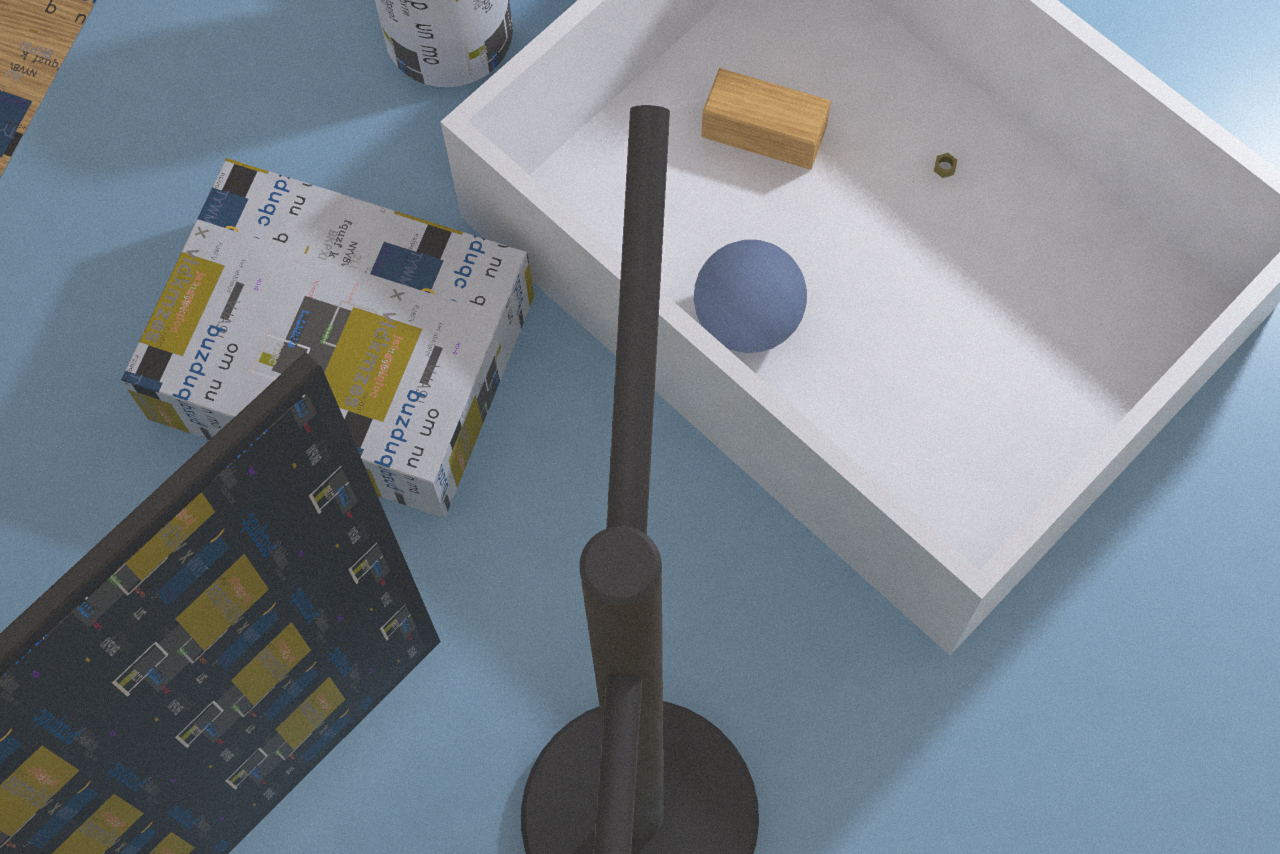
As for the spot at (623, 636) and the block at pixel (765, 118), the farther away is the block at pixel (765, 118).
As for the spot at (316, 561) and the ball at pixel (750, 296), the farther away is the ball at pixel (750, 296).
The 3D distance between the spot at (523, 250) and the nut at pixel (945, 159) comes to 27.1 centimetres.
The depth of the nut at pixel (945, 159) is 122.2 centimetres.
